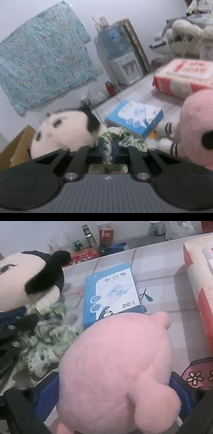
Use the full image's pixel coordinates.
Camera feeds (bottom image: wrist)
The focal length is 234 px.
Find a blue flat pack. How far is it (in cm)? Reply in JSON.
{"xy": [113, 294], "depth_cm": 29.4}
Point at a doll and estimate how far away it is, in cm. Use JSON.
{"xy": [17, 275], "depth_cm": 28.7}
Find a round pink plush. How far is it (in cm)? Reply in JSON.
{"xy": [116, 368], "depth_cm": 10.6}
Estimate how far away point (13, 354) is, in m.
0.181
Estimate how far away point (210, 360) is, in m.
0.192
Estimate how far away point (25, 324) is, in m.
0.227
